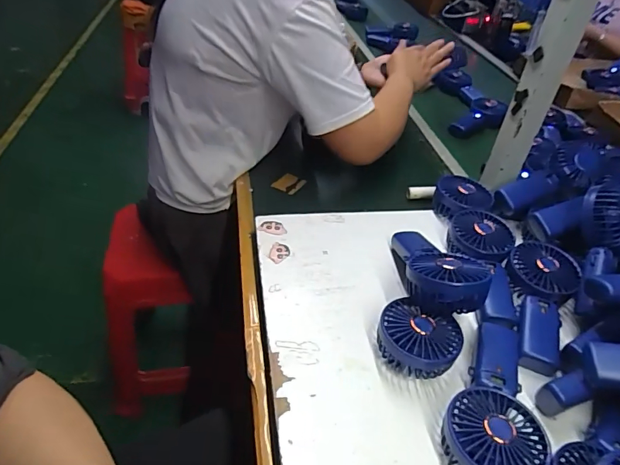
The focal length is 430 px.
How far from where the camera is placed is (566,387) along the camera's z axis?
0.427 m

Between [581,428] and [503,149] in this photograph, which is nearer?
[581,428]

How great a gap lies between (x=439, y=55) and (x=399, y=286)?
0.592m

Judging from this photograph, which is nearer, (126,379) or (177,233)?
(177,233)

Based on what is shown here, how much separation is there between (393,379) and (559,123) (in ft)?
2.957

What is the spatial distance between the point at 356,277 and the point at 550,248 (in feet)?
0.875

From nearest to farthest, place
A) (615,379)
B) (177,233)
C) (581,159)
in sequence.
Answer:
(615,379) < (581,159) < (177,233)

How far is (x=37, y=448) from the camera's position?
12.56 inches

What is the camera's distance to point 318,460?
0.387m

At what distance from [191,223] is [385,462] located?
1.886ft

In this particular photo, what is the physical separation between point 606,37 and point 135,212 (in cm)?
181.3

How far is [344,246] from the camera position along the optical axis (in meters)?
0.606

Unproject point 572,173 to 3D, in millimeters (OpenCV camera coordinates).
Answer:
(401, -91, 657)

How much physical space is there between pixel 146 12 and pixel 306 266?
7.726ft

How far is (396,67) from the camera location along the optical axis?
0.925 metres

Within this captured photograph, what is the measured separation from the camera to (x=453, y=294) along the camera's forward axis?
1.447ft

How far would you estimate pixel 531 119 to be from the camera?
2.072ft

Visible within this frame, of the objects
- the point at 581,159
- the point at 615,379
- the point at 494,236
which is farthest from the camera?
the point at 581,159

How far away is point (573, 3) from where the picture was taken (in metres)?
0.530

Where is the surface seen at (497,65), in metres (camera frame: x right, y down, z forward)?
(0.690, -0.615, 1.579)

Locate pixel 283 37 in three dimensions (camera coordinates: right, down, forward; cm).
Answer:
(-3.8, -28.2, 62.0)

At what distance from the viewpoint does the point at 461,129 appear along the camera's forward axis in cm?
101.1

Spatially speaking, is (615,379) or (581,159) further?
(581,159)
